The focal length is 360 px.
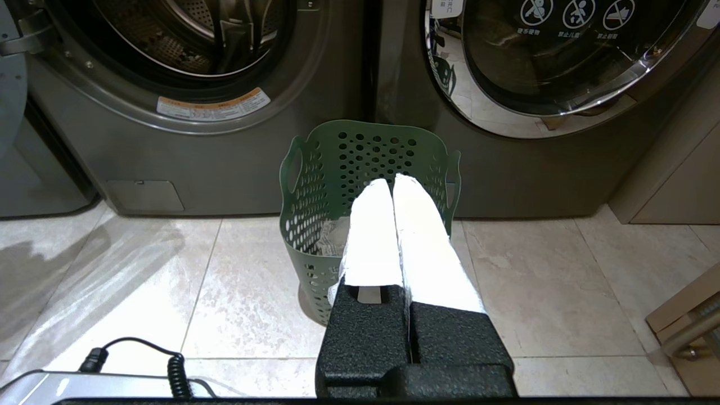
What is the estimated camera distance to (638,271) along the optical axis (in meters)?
0.980

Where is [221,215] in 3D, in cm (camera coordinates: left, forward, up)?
(39.0, 102.5, -4.4)

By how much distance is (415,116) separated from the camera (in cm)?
83.0

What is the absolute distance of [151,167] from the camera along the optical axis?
0.895m

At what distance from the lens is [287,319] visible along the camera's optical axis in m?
0.837

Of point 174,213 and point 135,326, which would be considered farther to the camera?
point 174,213

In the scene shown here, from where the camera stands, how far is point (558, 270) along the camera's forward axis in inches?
38.21

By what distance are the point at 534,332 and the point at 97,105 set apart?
3.595 ft

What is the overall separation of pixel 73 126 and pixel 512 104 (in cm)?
96.4

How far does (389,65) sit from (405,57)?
3.8 centimetres

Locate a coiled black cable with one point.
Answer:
[179, 377]

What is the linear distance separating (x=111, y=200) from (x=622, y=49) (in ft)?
4.118

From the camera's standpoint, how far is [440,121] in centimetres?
82.9

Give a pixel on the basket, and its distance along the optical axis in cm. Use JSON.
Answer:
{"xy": [315, 169], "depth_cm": 83.6}

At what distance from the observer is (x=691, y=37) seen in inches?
27.25

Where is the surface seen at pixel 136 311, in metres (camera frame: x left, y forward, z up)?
(0.520, 0.840, -0.262)

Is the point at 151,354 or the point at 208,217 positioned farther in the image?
the point at 208,217

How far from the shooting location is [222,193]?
0.969 m

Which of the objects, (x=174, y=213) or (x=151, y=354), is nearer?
(x=151, y=354)
